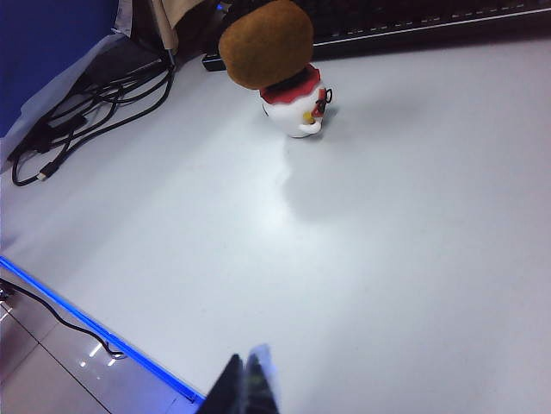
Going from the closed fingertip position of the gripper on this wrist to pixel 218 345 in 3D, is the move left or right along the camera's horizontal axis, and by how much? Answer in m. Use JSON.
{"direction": "left", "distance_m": 0.027}

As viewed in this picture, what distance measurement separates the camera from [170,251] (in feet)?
0.965

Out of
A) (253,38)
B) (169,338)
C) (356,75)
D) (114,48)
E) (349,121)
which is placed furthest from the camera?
(114,48)

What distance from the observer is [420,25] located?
1.154 ft

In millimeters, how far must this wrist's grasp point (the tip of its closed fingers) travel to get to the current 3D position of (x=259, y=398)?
16

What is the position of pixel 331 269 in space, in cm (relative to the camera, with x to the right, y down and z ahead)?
(3.1, 3.9, 23.7)

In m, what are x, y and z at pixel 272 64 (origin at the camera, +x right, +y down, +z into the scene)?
(-0.006, -0.101, 0.279)

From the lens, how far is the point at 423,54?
0.365m

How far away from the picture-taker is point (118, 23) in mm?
551

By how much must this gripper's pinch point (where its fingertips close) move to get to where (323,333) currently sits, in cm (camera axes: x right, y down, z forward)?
(3.2, 3.1, 11.5)

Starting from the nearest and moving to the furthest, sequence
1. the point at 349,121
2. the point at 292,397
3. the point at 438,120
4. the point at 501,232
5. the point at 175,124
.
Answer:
the point at 292,397 < the point at 501,232 < the point at 438,120 < the point at 349,121 < the point at 175,124

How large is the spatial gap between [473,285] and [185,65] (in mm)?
477

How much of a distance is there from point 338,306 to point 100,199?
0.875 ft

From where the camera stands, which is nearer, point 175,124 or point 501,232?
point 501,232

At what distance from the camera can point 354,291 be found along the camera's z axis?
0.726 feet

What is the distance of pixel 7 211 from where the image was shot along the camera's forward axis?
1.387 feet

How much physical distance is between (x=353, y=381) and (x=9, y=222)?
0.386m

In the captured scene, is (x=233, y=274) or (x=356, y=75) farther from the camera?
(x=356, y=75)

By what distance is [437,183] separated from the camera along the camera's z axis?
0.256 metres

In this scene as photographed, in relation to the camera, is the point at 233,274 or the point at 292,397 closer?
the point at 292,397

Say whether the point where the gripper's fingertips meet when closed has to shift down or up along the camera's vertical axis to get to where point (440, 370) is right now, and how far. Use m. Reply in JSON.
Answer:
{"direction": "down", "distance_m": 0.038}

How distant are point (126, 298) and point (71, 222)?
134 mm

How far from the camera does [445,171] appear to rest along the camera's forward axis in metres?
0.261

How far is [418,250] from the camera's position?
0.226 meters

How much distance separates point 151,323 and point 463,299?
0.610 feet

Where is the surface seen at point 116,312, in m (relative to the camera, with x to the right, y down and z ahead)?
(-0.112, 0.073, 0.270)

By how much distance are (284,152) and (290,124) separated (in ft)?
0.081
